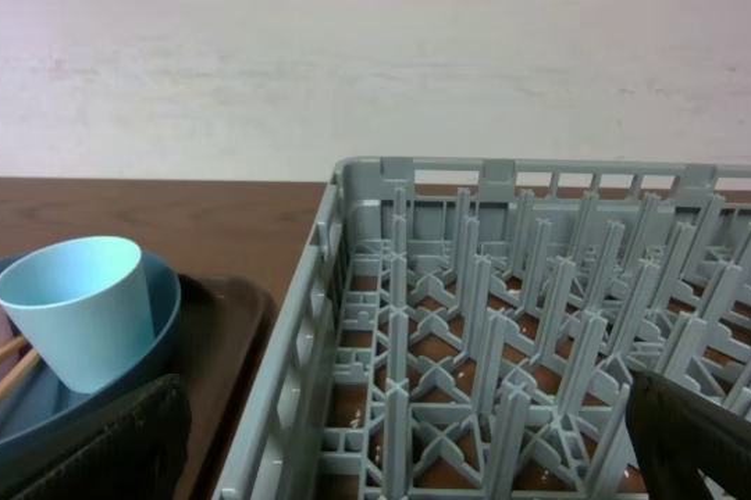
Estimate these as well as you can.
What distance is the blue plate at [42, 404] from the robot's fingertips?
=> My estimate: 30.5 centimeters.
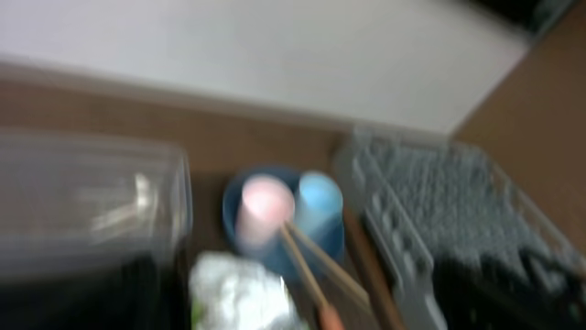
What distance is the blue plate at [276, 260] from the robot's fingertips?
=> My estimate: 37.4 centimeters.
